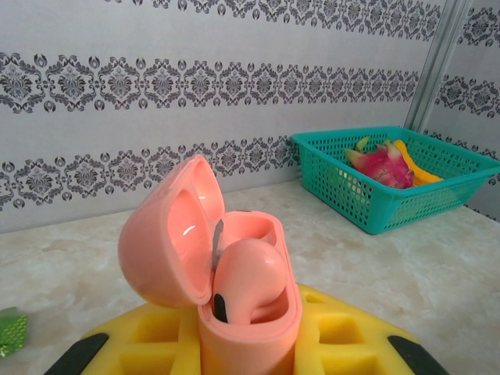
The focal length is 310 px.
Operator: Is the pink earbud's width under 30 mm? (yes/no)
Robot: Yes
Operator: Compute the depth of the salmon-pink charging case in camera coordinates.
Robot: Approximately 57 mm
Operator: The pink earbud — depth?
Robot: Approximately 60 mm
